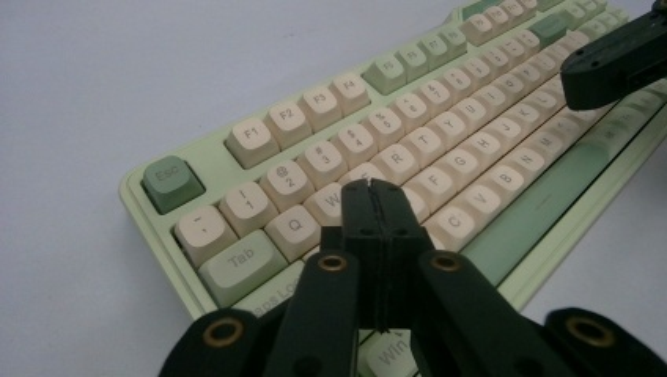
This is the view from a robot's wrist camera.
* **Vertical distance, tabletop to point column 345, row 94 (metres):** 0.037
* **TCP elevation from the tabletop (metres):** 0.051
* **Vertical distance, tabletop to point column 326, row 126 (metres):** 0.029
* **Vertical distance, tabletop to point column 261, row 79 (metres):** 0.000
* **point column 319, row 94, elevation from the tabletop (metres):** 0.039
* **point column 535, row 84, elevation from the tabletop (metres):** 0.027
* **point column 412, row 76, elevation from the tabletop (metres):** 0.031
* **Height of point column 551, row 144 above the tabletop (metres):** 0.029
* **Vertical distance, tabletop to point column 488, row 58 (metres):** 0.034
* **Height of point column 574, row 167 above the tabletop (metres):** 0.027
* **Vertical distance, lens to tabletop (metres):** 0.147
